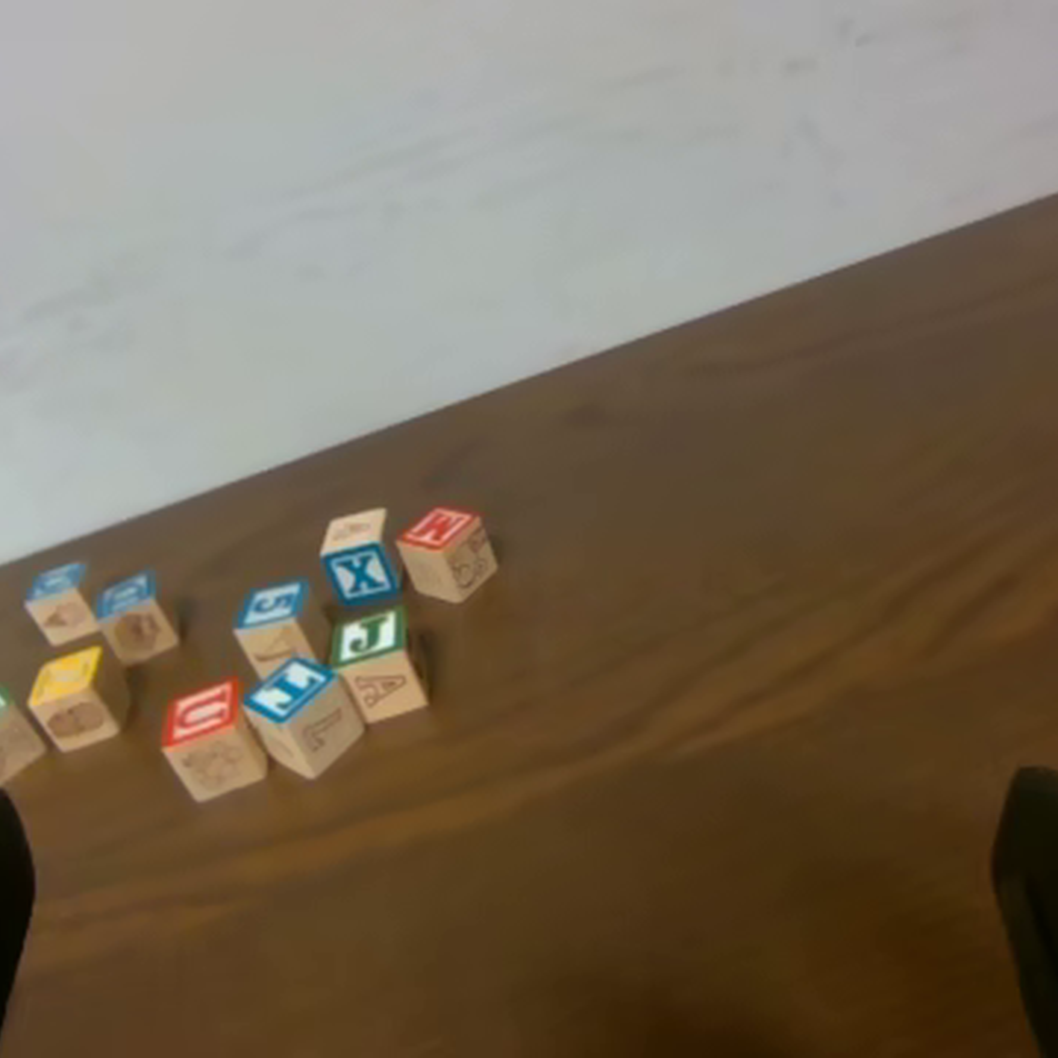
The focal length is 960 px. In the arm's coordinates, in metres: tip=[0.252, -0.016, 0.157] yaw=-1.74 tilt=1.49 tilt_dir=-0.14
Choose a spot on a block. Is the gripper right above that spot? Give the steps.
Block: at (304, 715)
Spot straight below the gripper: below the picture
Gap right in the picture ≈ -0.118 m
Gap up in the picture ≈ 0.207 m
Picture right, in the arm's axes = (cos(yaw), sin(yaw)) = (cos(-1.74), sin(-1.74)) = (-0.168, -0.986)
Picture up, in the arm's axes = (-sin(yaw), cos(yaw)) = (0.986, -0.168)
Move = gap right × picture right + gap up × picture up = -0.118 × (-0.168, -0.986) + 0.207 × (0.986, -0.168) = (0.224, 0.082) m
New position = tip + move = (0.252, -0.016) + (0.224, 0.082) = (0.476, 0.066) m
Distance to move = √(0.224² + 0.082²) = 0.239 m
Lined up (within 0.02 m)? 0.239 ≥ 0.02, so no
